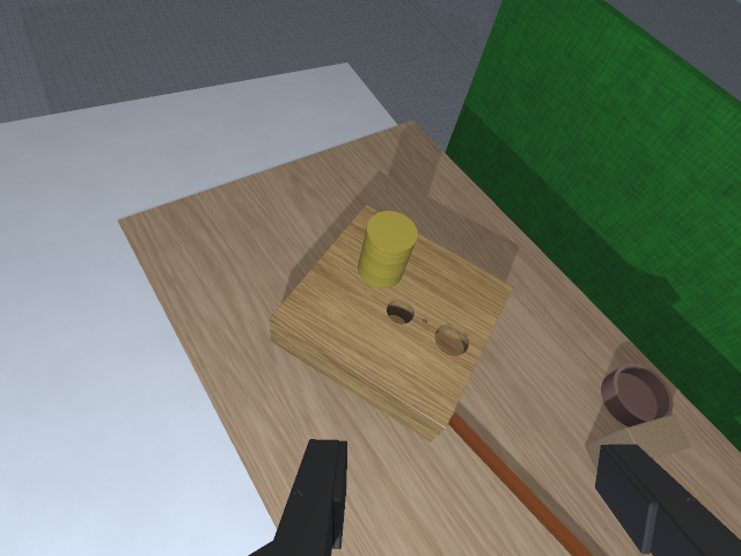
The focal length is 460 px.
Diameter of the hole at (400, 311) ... 1.1 inches
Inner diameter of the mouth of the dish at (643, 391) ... 2.2 inches
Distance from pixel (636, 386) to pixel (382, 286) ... 12.0 inches
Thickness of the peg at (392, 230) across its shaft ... 1.9 inches
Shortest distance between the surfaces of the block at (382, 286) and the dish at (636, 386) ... 5.4 inches
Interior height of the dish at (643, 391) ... 0.7 inches
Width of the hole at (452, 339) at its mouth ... 1.4 inches
